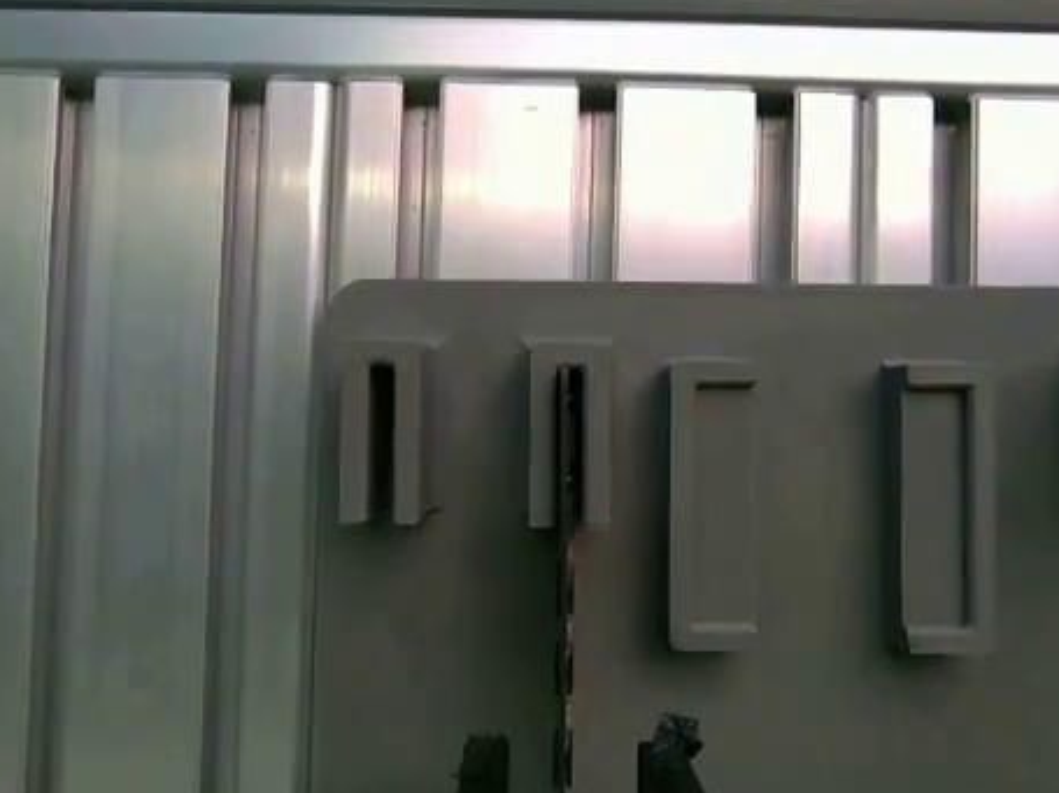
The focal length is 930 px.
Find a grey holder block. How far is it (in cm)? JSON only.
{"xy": [936, 401], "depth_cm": 18.7}
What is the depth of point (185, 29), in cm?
20.6
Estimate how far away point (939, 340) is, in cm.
19.6
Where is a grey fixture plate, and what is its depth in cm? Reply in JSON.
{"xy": [843, 563], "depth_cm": 19.5}
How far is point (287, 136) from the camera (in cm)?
20.6
